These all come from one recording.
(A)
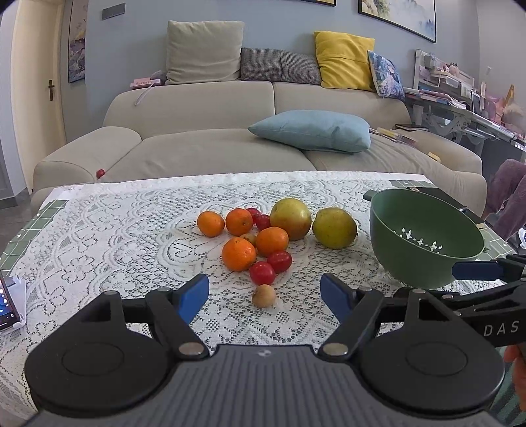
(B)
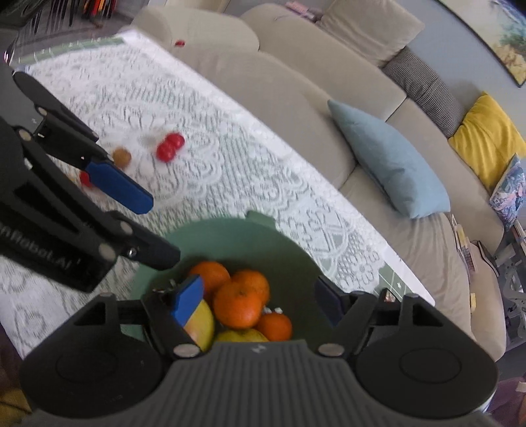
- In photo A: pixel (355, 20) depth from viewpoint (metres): 1.191
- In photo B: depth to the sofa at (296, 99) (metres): 0.711
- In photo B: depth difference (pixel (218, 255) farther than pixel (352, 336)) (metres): 0.198
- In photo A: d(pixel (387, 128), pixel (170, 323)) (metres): 1.700
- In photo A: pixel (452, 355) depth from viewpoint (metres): 0.045
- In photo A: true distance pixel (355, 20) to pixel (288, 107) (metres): 0.906
